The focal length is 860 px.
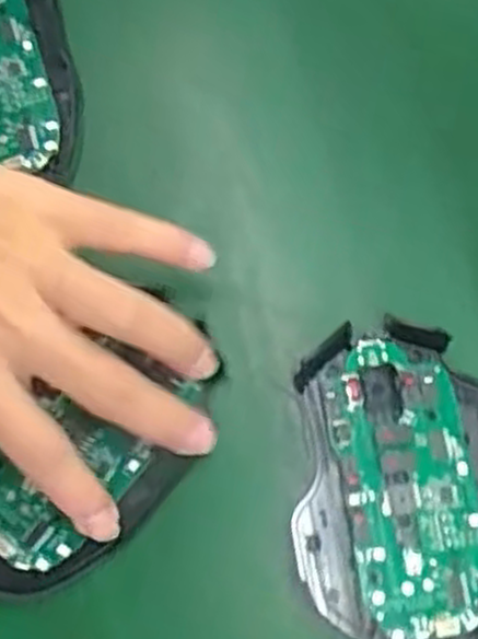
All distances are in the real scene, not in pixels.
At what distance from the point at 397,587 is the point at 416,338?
0.085m

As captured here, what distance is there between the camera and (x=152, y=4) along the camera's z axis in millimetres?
1304

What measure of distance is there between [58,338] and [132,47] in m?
1.158

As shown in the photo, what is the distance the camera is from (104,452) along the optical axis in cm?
31.2

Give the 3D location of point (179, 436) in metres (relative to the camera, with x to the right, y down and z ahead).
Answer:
(-0.020, 0.039, 0.297)

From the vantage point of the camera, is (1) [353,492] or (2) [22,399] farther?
(1) [353,492]

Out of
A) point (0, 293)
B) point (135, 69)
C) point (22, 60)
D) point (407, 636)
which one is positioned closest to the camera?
point (0, 293)

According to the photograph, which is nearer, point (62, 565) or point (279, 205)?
point (62, 565)

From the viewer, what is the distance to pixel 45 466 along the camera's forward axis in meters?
0.283

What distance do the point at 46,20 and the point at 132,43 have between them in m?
1.016

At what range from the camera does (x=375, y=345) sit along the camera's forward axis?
315 millimetres

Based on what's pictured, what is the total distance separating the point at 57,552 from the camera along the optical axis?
30.8 centimetres

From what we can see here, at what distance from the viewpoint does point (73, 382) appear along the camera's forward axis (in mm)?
273

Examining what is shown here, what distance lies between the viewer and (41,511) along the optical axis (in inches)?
12.23

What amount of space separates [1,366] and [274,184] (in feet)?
2.640

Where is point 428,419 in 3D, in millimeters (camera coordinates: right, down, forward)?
(67, 35, 309)

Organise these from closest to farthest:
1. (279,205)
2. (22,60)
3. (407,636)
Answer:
1. (407,636)
2. (22,60)
3. (279,205)

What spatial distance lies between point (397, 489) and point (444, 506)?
1.7 centimetres

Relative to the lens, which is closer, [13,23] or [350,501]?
[350,501]

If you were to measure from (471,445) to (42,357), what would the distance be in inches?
6.09

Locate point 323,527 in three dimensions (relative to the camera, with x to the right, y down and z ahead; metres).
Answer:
(0.029, 0.072, 0.310)

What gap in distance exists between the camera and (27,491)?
31.2 cm

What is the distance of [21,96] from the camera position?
0.343 m
